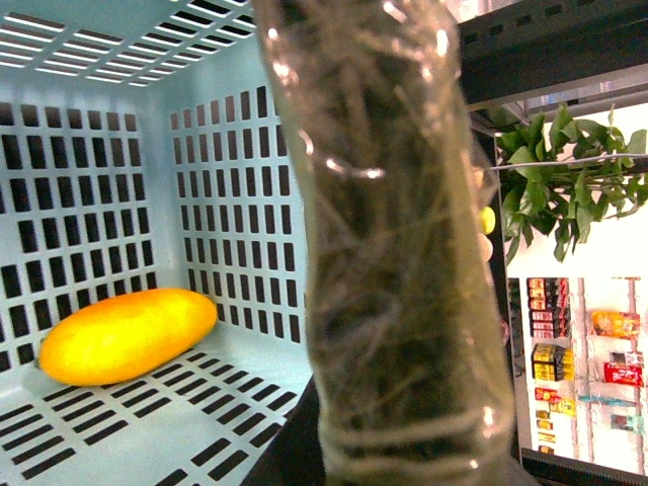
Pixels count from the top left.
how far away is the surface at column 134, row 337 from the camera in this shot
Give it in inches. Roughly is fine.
11in
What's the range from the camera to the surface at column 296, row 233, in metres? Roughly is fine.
0.29m
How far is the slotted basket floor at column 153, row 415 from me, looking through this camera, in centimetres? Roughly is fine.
24cm
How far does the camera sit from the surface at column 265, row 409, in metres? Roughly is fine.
0.24m
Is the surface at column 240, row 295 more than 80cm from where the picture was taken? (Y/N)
N
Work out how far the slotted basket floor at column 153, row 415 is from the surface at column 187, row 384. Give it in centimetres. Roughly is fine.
3cm
